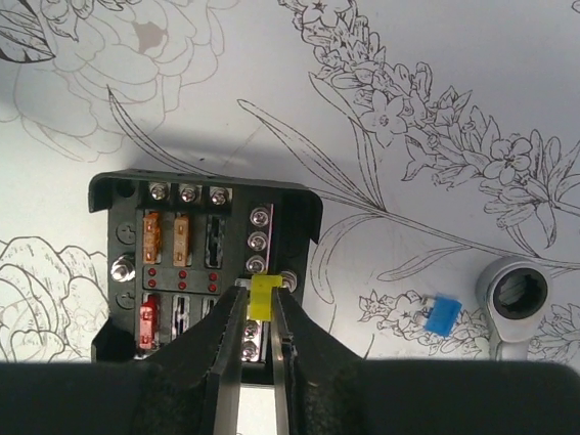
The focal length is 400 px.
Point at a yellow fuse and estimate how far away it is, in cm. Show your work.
Pixel: (262, 287)
Edges: (263, 321), (267, 275)
Size in the image = √((267 − 263)² + (321 − 275)²) = 46 px
True size ≈ 1.9 cm
Depth = focal length × true size / size in the image = 400 × 1.9 / 46 = 16.5 cm
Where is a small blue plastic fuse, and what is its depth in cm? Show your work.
Pixel: (446, 309)
Edges: (436, 333), (447, 297)
Size in the image = √((447 − 436)² + (333 − 297)²) = 38 px
True size ≈ 1.9 cm
Depth = focal length × true size / size in the image = 400 × 1.9 / 38 = 20.0 cm
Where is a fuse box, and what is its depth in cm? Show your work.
Pixel: (191, 235)
Edges: (109, 265), (306, 265)
Size in the image = 306 − 109 = 197 px
True size ≈ 8.3 cm
Depth = focal length × true size / size in the image = 400 × 8.3 / 197 = 16.9 cm
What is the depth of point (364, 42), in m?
0.169
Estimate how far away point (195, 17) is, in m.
0.165
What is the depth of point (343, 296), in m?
0.197
